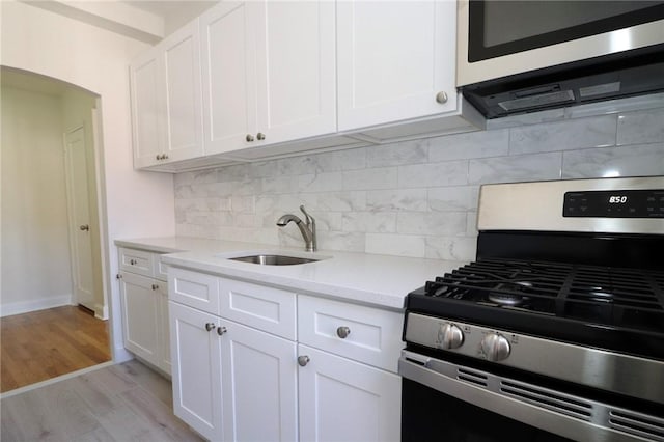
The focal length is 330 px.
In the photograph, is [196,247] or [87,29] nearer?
[196,247]

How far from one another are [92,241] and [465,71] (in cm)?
400

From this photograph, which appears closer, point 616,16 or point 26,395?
point 616,16

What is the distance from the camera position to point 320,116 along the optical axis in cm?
138

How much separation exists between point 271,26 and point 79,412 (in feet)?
7.65

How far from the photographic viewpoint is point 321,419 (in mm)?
1066

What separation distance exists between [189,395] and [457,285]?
1.43 metres

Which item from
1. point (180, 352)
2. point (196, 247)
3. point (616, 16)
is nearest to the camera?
point (616, 16)

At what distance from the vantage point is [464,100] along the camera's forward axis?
3.45ft

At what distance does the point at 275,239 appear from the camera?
2.07 meters

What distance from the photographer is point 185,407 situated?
1614mm

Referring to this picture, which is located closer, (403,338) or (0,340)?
(403,338)

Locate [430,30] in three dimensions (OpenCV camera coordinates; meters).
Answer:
(0.31, -0.60, 1.05)

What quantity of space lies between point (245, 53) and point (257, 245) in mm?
1093

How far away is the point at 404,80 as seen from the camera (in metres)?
1.13

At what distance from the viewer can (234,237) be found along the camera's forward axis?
233 cm

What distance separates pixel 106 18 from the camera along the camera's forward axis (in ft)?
7.39

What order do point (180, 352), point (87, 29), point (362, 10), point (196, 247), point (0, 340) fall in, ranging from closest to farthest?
point (362, 10) < point (180, 352) < point (196, 247) < point (87, 29) < point (0, 340)

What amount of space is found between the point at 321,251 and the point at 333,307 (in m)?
0.75

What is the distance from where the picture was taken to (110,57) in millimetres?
2451

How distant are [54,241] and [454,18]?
4.77 m

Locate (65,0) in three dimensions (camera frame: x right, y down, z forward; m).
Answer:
(-1.65, -1.37, 2.06)

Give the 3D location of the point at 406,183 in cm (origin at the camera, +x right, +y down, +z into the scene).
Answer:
(33, -17, 149)
